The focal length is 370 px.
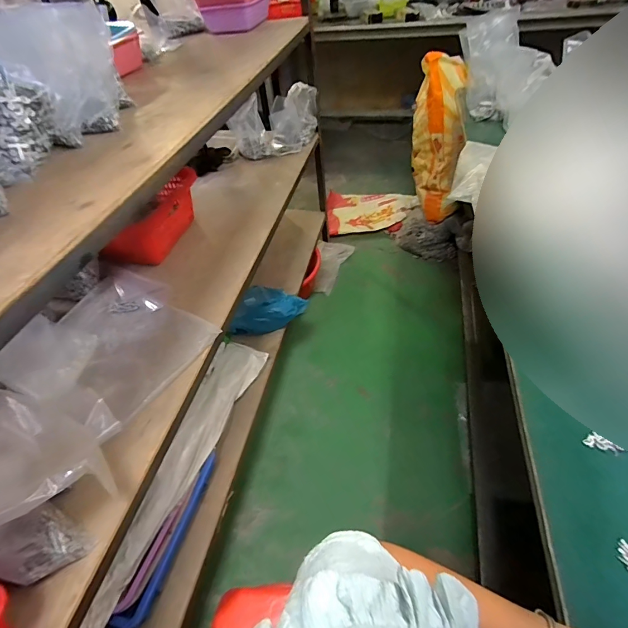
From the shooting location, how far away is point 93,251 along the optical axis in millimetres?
463

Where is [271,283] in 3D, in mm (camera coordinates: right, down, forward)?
(-177, -129, 1527)

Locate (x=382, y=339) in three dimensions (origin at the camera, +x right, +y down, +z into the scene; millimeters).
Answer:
(274, 101, 1463)

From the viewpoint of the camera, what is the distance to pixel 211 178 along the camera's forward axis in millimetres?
1337

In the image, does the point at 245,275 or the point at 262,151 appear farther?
the point at 262,151

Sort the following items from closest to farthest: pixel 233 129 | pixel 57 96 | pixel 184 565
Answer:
pixel 57 96, pixel 184 565, pixel 233 129

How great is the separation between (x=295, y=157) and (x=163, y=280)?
72.8 centimetres

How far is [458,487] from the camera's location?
3.769 ft

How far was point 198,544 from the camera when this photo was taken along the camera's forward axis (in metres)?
0.898

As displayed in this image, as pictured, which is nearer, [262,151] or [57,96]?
[57,96]

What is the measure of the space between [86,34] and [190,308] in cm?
55.3

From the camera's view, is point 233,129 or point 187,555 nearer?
point 187,555

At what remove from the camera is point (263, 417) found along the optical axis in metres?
1.296

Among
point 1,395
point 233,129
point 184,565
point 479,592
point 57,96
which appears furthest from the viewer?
point 233,129

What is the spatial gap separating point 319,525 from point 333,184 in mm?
2114

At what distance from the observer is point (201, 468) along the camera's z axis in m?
0.915

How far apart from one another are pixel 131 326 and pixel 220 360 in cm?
37.0

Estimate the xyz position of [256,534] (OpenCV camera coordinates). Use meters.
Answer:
(-0.165, 0.637, 1.065)

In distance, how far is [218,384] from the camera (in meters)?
1.105

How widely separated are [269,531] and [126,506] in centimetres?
60.4

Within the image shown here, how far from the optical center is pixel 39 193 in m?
0.525

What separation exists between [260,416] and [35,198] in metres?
0.960

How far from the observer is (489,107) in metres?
1.192
